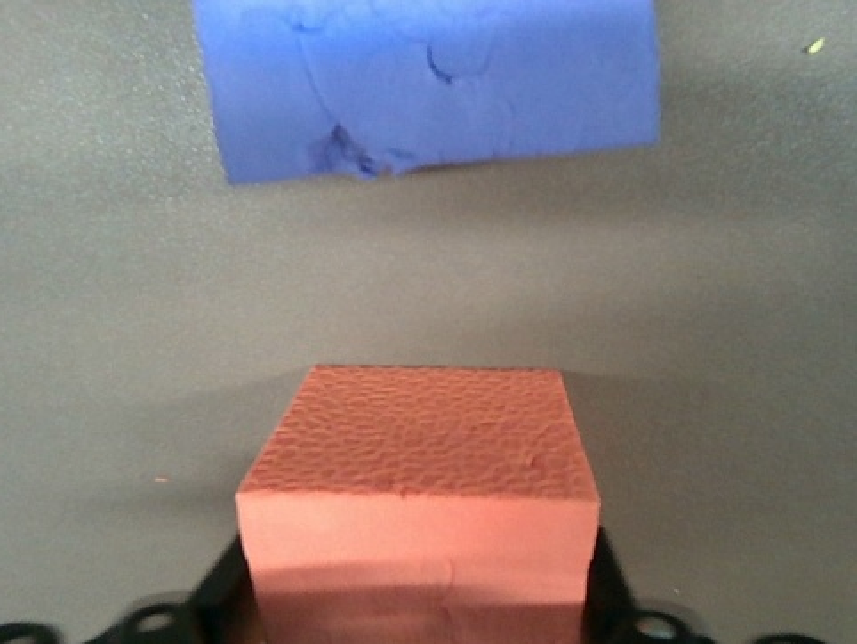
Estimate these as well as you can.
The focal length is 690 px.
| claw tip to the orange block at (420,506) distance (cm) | 6 |
